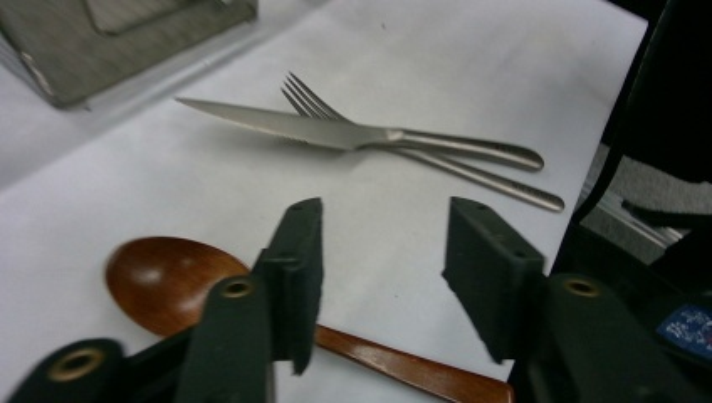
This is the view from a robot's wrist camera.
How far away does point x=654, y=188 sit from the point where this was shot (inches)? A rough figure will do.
48 inches
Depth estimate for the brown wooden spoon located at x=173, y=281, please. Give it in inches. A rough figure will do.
6 inches
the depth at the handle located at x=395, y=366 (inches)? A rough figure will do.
6 inches
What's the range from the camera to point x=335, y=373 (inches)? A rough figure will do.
6 inches
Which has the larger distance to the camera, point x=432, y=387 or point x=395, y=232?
point x=395, y=232
